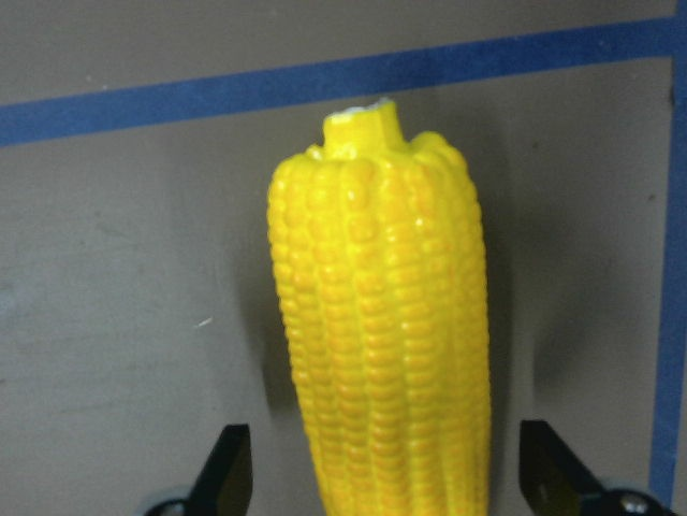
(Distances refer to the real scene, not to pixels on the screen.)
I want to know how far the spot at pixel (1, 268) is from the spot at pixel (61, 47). My estimate is 6.4 cm.
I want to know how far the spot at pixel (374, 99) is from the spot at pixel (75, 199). My estimate is 8.6 cm.
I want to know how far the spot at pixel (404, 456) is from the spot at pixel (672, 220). My estimate is 11.1 cm.
